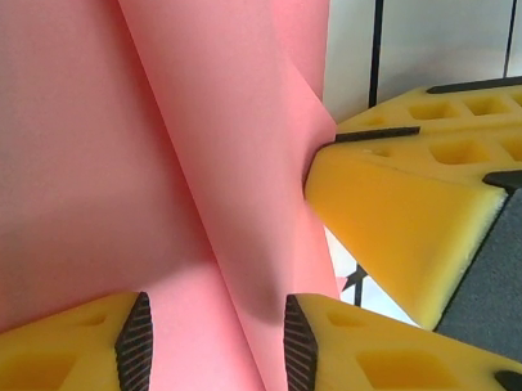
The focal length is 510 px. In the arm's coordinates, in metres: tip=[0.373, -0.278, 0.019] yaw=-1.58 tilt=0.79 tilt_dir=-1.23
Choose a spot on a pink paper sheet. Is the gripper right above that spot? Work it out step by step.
Pink paper sheet: at (10, 162)
Where the gripper would land: (179, 293)
Offset right in the image ≈ -0.031 m
Offset up in the image ≈ 0.033 m
Image right, in the arm's axes = (cos(yaw), sin(yaw)) = (cos(-1.58), sin(-1.58)) = (-0.009, -1.000)
Image up, in the arm's axes = (-sin(yaw), cos(yaw)) = (1.000, -0.009)
Move = offset right × image right + offset up × image up = -0.031 × (-0.009, -1.000) + 0.033 × (1.000, -0.009) = (0.033, 0.031) m
Goal = tip + move = (0.373, -0.278) + (0.033, 0.031) = (0.406, -0.247) m
Distance to move = √(0.033² + 0.031²) = 0.045 m
Lined up (within 0.02 m)? 0.045 ≥ 0.02, so no
